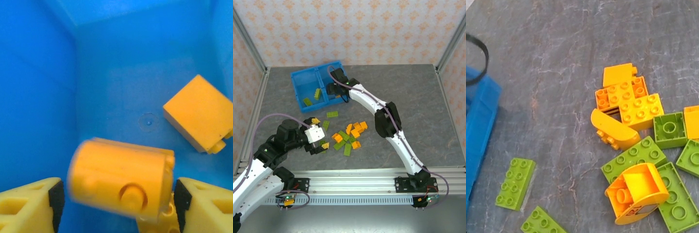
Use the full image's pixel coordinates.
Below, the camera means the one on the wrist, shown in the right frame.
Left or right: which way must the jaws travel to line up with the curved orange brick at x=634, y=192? right
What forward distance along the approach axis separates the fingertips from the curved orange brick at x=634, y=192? approximately 12.0 cm
